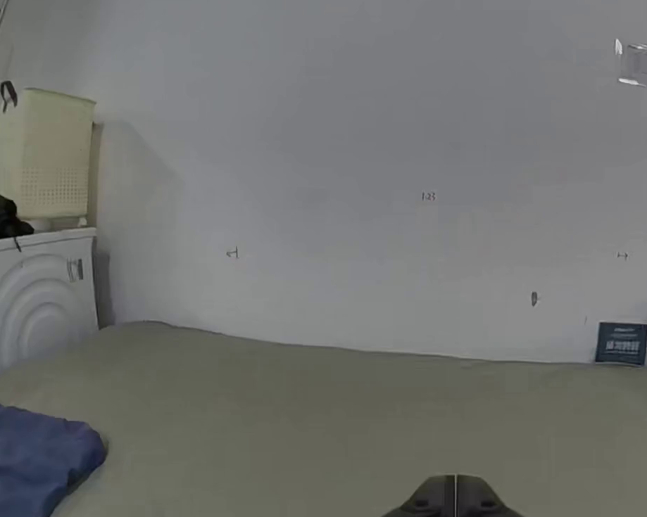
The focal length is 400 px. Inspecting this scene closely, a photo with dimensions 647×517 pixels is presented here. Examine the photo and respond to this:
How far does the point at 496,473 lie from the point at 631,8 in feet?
4.714

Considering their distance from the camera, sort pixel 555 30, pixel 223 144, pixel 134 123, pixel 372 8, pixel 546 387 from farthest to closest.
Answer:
pixel 134 123
pixel 223 144
pixel 372 8
pixel 555 30
pixel 546 387

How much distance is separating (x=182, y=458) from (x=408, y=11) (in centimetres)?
131.3

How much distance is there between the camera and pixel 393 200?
3.861ft

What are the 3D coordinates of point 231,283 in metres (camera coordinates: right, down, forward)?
(-0.319, 0.078, 1.375)

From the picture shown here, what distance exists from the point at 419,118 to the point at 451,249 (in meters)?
0.408

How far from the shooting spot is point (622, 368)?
869mm

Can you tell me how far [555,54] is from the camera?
98.6cm

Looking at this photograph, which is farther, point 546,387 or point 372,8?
point 372,8

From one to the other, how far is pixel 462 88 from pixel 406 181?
1.089ft

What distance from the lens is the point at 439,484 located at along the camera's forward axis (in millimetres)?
92

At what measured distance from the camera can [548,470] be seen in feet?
1.617

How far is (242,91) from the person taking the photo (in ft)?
4.343

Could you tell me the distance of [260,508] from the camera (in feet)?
1.573

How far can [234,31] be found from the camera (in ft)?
4.360

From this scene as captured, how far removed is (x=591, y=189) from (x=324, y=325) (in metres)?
0.930

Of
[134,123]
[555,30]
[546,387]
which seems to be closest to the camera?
[546,387]

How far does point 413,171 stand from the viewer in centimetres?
115.2

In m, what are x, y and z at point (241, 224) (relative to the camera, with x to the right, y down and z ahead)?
(-0.276, -0.113, 1.348)

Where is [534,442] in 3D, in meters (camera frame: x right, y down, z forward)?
(0.355, 0.327, 0.577)

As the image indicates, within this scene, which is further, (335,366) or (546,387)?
(335,366)

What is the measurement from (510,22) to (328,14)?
1.926 ft
